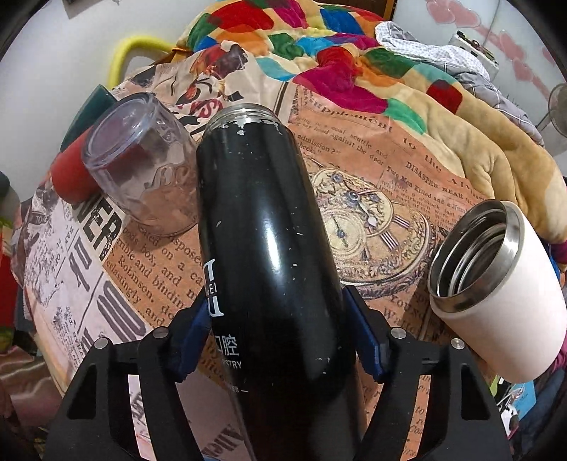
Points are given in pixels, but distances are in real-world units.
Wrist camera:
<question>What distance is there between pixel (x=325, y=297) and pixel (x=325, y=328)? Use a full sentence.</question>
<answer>Pixel (x=325, y=297) and pixel (x=325, y=328) sit about 12 mm from each other.</answer>
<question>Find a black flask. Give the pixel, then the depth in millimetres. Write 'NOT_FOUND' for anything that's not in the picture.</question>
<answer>(x=269, y=248), 80 mm</answer>
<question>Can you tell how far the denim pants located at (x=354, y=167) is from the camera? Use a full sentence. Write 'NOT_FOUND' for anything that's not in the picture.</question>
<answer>NOT_FOUND</answer>
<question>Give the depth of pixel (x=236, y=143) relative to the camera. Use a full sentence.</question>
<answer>The range from the camera to pixel (x=236, y=143) is 95 mm.</answer>
